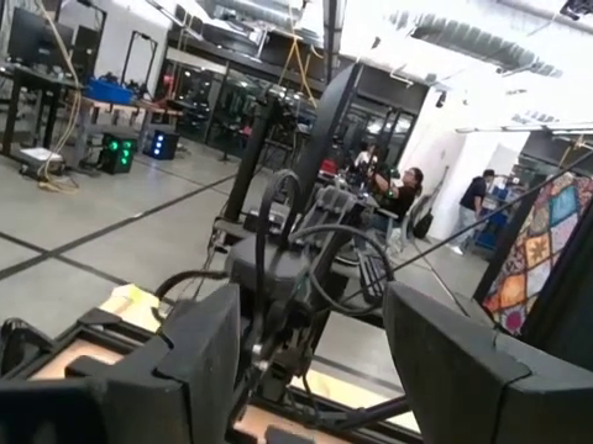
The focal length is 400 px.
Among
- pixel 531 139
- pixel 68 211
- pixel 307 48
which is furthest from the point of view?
pixel 307 48

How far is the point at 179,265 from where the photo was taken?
3079 mm

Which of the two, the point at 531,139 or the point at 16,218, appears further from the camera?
the point at 531,139

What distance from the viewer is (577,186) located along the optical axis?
3692mm

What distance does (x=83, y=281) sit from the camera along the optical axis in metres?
2.395

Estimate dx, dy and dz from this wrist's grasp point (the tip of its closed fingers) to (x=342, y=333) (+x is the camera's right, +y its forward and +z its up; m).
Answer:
(0.338, 2.897, -0.817)

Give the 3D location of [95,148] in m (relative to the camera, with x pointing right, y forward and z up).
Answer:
(-2.375, 4.601, 0.869)

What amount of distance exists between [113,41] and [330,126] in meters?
4.812

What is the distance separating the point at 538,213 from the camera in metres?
4.110

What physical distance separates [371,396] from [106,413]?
0.916 meters

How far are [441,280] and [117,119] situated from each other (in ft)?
14.846

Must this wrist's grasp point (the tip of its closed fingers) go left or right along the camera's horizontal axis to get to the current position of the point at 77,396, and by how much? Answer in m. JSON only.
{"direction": "left", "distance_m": 0.023}

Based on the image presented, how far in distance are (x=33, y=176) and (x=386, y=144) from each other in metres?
3.906

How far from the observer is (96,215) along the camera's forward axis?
11.148 ft

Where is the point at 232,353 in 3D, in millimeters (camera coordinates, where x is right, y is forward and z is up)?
(-14, 88, -29)

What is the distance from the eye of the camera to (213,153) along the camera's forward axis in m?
5.578

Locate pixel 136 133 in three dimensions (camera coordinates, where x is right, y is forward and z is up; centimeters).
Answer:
(-202.9, 496.4, 111.8)

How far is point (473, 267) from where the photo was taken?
550.2 centimetres

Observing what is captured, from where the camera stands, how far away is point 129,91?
4.582 m

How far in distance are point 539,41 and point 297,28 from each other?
8.465 feet

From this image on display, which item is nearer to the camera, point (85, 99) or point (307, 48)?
point (85, 99)

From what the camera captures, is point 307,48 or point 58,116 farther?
point 307,48

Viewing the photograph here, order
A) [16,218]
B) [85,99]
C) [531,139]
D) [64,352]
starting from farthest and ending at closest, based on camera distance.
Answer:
[531,139], [85,99], [16,218], [64,352]

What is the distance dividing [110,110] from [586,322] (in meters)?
4.837

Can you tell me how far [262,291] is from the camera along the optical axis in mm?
307

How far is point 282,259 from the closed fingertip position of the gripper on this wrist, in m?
0.223

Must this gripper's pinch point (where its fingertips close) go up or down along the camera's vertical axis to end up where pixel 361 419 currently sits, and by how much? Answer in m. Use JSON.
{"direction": "down", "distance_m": 0.326}
